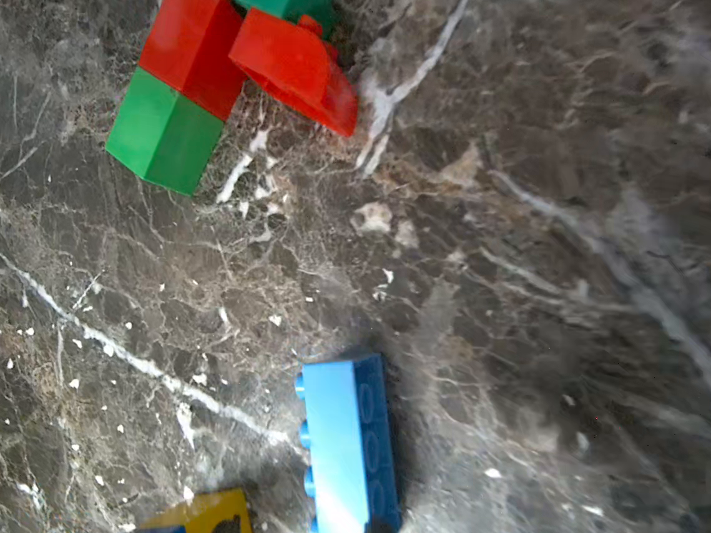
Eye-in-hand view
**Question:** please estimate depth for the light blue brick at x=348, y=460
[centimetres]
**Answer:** Estimated at 13.5 cm.

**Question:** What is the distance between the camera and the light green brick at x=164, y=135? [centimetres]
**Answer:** 17.6 cm.

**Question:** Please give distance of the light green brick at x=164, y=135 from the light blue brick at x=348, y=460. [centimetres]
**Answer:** Just about 14.4 cm.

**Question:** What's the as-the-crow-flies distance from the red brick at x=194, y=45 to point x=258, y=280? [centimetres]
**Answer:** Approximately 9.5 cm.

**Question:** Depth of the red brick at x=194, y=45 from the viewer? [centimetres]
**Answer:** Around 17.2 cm.

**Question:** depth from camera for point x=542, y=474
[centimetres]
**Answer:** Roughly 14.6 cm.

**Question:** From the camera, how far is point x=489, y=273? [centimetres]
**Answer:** Depth: 15.7 cm.

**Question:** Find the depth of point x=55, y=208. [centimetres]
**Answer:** Somewhere near 24.4 cm.

